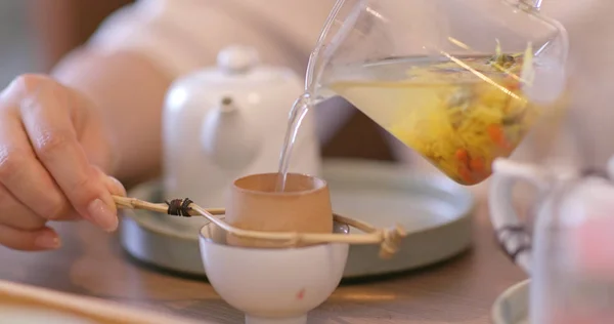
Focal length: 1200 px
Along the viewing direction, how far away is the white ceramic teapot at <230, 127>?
~74.2 centimeters
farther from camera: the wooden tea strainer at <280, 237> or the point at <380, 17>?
the point at <380, 17>
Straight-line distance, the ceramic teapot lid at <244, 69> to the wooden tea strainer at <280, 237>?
~25.7 centimeters
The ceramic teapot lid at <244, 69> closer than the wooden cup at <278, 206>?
no
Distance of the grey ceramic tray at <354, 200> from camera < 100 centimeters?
yes
